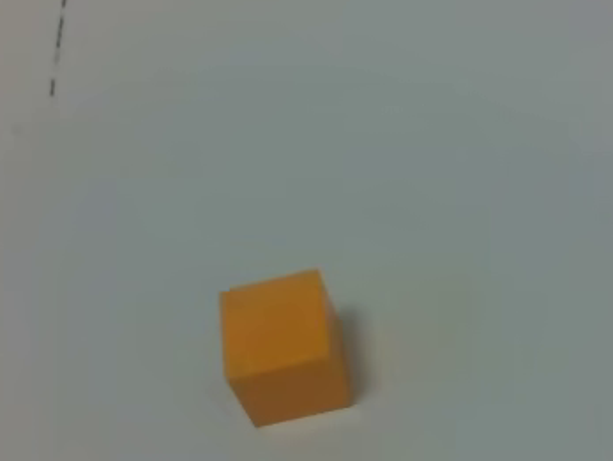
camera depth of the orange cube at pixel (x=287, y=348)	380 mm
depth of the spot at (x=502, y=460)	376 mm
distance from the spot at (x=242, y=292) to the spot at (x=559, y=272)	128 mm
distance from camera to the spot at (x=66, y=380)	444 mm
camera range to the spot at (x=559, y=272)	425 mm
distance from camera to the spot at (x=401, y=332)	422 mm
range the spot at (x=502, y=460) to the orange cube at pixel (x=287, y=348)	87 mm
